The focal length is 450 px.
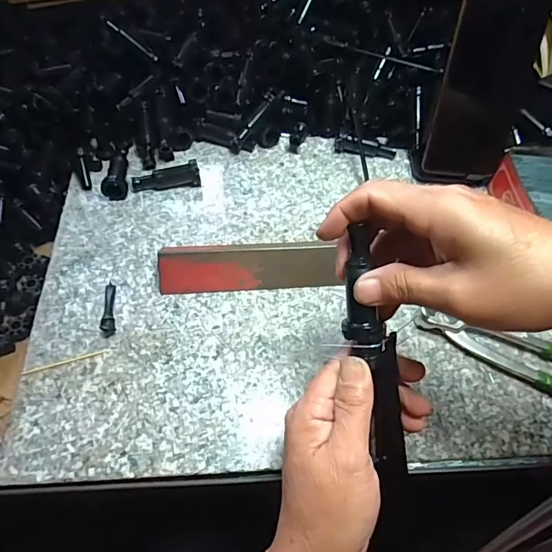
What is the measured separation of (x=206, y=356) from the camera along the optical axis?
356 mm

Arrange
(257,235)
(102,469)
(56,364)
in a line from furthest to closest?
(257,235)
(56,364)
(102,469)

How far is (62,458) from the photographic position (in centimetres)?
30.7

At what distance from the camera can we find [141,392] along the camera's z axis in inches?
13.28

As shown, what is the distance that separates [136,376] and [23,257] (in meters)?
0.173

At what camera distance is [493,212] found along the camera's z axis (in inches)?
7.96

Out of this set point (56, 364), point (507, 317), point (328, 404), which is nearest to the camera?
point (507, 317)

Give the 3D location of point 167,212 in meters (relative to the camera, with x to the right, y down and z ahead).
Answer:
(-0.106, -0.062, 0.440)

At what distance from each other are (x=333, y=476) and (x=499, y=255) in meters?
0.132

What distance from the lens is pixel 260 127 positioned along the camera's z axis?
1.629 ft

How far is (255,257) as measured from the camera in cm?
39.0

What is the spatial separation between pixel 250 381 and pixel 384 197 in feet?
0.617

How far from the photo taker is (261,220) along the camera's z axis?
442 mm

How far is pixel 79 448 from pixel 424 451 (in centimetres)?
24.6

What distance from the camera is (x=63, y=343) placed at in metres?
0.355

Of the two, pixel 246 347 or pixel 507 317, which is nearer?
pixel 507 317

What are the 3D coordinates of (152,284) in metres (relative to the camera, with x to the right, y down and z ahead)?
(-0.108, 0.008, 0.392)

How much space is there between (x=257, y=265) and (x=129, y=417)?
0.518 ft

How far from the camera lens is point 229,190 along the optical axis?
0.460 metres

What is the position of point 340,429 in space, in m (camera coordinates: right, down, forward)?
(0.034, 0.082, 0.239)

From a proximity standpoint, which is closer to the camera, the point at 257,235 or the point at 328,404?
the point at 328,404

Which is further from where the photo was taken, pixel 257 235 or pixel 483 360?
pixel 257 235

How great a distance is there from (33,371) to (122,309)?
79 mm
